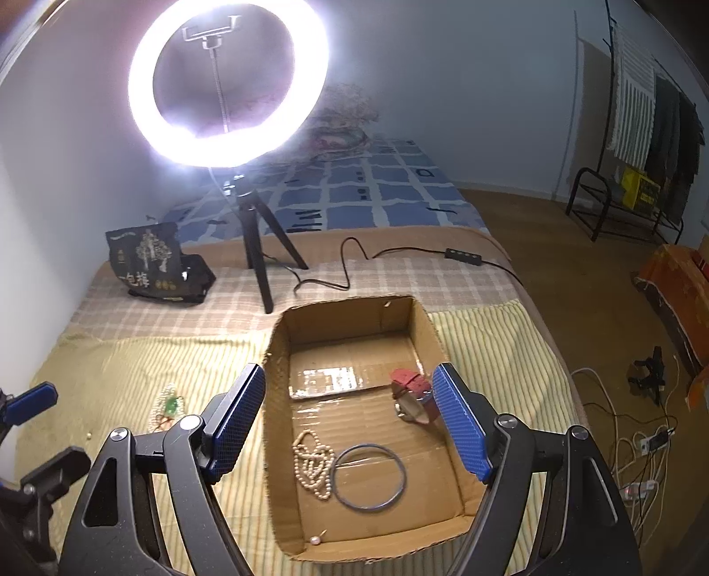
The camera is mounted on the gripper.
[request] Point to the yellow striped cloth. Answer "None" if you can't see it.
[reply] (132, 367)
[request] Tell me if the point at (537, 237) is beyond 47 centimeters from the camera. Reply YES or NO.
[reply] YES.
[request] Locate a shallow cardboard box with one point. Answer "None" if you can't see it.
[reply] (275, 363)
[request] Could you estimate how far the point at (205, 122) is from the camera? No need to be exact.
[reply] 25 centimeters.
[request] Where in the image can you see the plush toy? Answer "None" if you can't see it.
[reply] None
